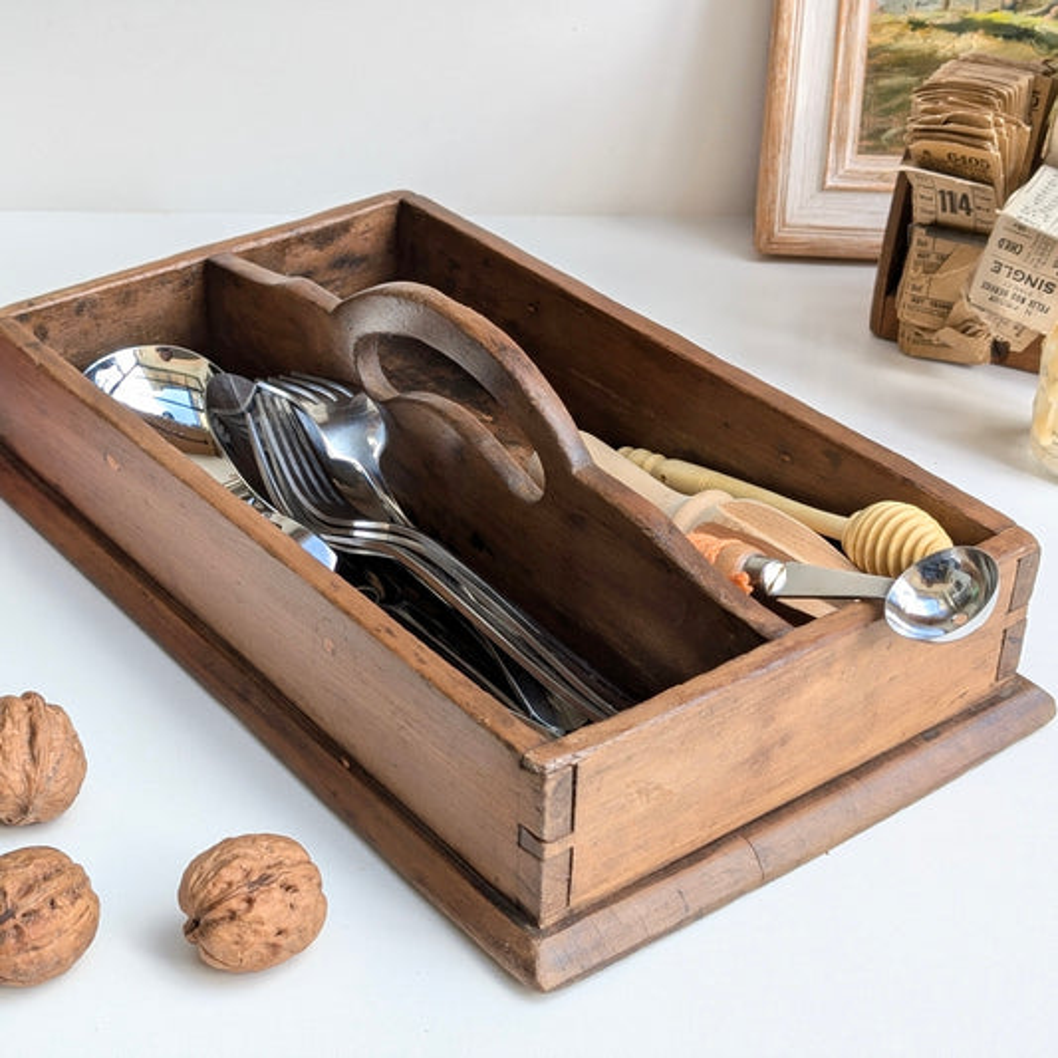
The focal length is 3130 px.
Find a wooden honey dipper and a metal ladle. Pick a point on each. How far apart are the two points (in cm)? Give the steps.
Wooden honey dipper: at (856, 530), depth ≈ 104.0 cm
Metal ladle: at (908, 596), depth ≈ 98.5 cm
Offset across the image ≈ 2.3 cm
Depth offset = 104.0 - 98.5 = 5.5 cm
Straight-line distance = sqrt(offset across the image^2 + depth offset^2) = sqrt(2.3^2 + 5.5^2) = 6.0 cm
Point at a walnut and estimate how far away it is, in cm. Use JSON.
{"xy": [253, 902], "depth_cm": 93.4}
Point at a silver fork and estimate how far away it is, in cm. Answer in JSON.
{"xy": [419, 558], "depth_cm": 107.9}
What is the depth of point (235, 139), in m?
1.405
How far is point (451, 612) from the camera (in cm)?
107.5
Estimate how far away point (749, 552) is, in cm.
104.5
